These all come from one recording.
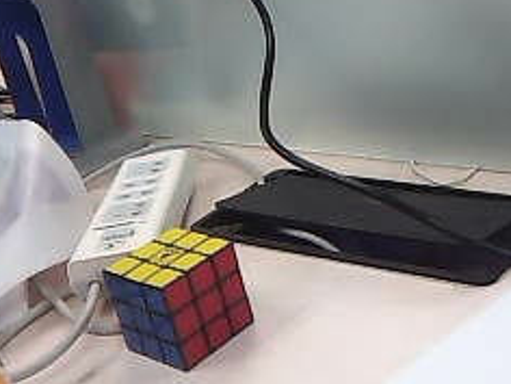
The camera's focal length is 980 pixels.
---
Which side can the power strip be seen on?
left

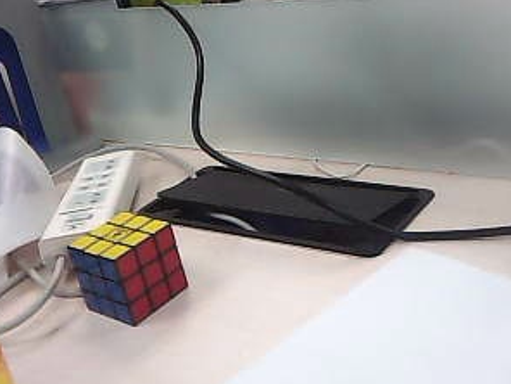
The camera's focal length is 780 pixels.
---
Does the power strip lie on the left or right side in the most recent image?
left

